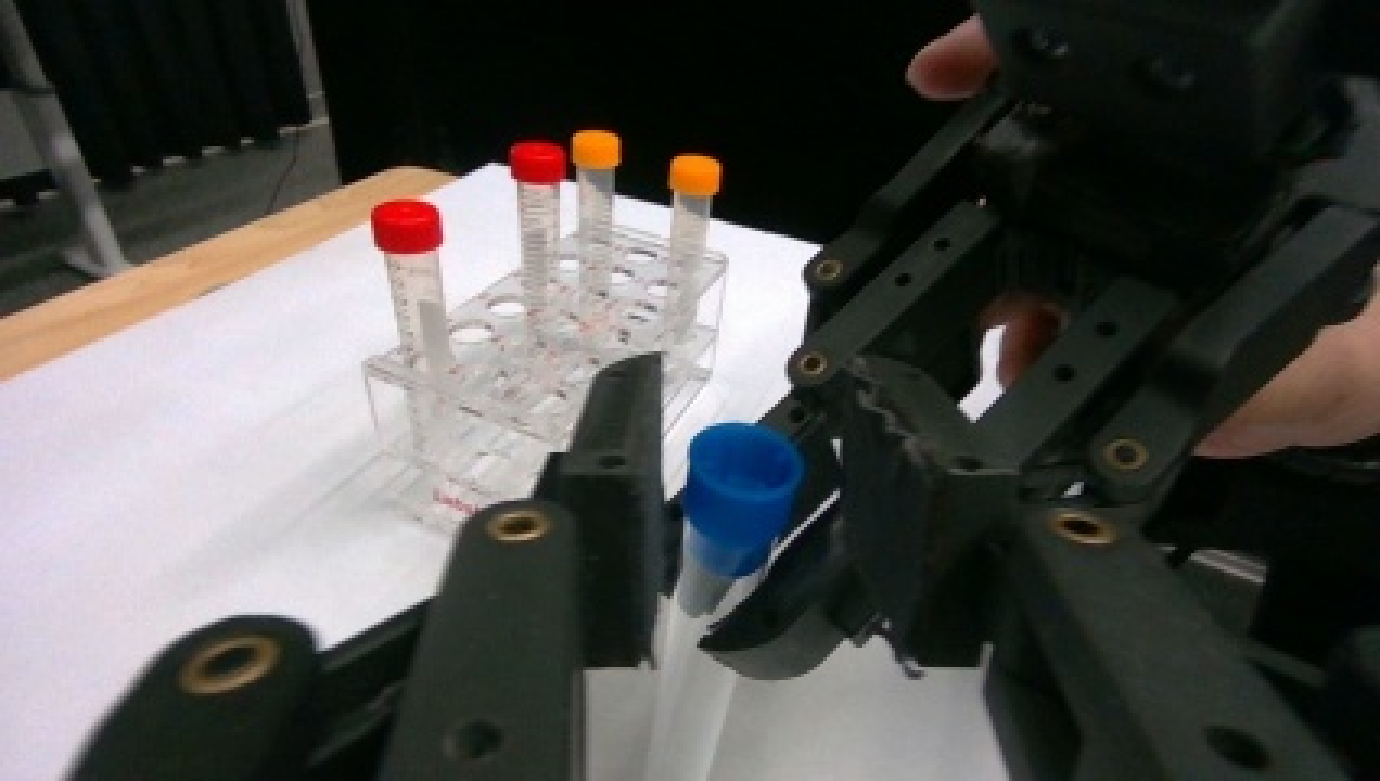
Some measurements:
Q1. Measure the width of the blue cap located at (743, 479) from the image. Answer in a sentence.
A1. A gripper closing on the blue cap located at (743, 479) needs an opening of about 0.015 m.

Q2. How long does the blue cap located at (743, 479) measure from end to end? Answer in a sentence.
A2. The real-world length of the blue cap located at (743, 479) comes to approximately 0.023 m.

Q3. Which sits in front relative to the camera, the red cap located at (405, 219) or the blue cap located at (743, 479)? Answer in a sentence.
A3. For the red cap located at (405, 219) versus the blue cap located at (743, 479), closer to the camera is the blue cap.

